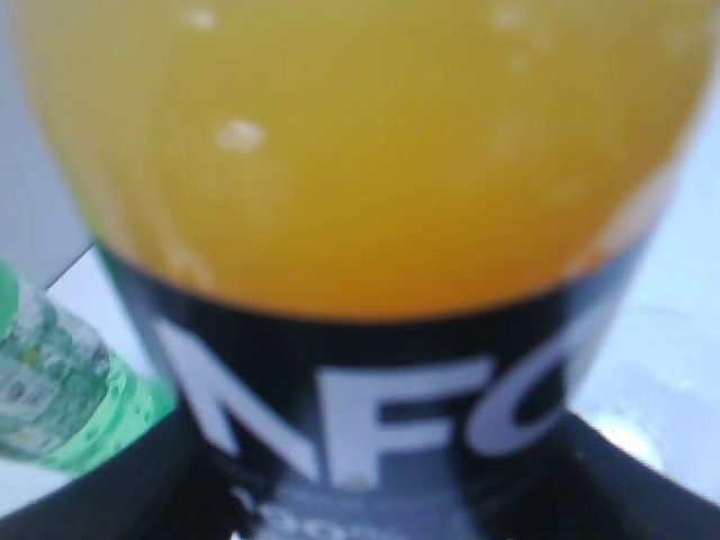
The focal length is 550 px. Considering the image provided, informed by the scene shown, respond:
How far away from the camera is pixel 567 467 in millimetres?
79

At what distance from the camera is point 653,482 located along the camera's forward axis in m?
0.075

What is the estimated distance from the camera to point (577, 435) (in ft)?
0.284

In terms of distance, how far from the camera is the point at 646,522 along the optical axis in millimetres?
64

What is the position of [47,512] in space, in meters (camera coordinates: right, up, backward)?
(-0.037, -0.031, -0.066)

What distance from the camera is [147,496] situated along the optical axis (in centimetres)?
7.0

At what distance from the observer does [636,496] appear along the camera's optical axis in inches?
2.77

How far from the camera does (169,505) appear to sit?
0.071 meters

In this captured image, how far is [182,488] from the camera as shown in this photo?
7.7 centimetres

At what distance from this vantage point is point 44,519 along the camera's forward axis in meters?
0.064

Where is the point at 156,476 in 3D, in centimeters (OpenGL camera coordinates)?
(-2.8, -3.0, -7.5)
